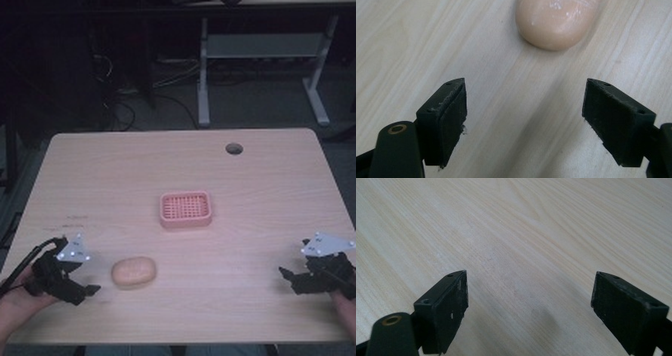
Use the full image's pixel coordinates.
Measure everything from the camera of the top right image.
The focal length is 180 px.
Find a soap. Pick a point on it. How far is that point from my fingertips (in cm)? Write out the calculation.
Where the fingertips would meet: pixel (524, 90), depth ≈ 11.4 cm
Soap: pixel (559, 11), depth ≈ 11.9 cm
Ahead = object depth - fingertip depth = 11.9 - 11.4 = 0.5 cm
Right of the fingertips ≈ 2.4 cm
Down from the fingertips ≈ -5.2 cm
Distance = √(ahead² + right² + down²) = √(0.5² + 2.4² + (-5.2)²) = 5.7 cm
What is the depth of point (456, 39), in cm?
15.1
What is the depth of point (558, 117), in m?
0.132
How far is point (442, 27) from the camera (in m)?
0.154
